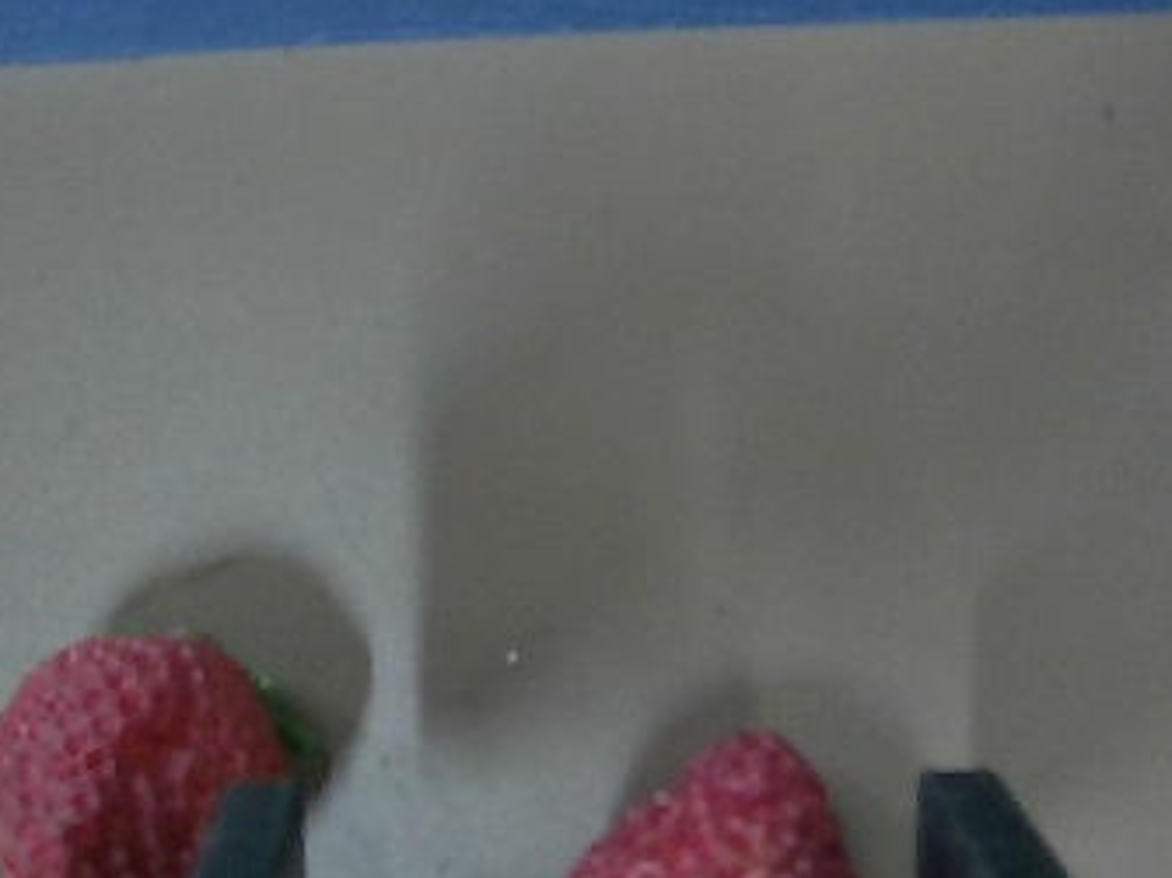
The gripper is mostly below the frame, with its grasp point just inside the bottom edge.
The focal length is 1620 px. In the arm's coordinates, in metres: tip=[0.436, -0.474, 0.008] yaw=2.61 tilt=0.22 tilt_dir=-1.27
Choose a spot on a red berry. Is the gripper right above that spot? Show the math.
Red berry: at (117, 743)
Going straight down, the gripper lands at: (607, 859)
Offset right in the image ≈ -0.046 m
Offset up in the image ≈ 0.013 m
Image right, in the arm's axes = (cos(yaw), sin(yaw)) = (cos(2.61), sin(2.61)) = (-0.862, 0.507)
Image up, in the arm's axes = (-sin(yaw), cos(yaw)) = (-0.507, -0.862)
Move = offset right × image right + offset up × image up = -0.046 × (-0.862, 0.507) + 0.013 × (-0.507, -0.862) = (0.033, -0.035) m
New position = tip + move = (0.436, -0.474) + (0.033, -0.035) = (0.469, -0.509) m
Length of the move = √(0.033² + (-0.035)²) = 0.048 m
Lined up (within 0.02 m)? 0.048 ≥ 0.02, so no
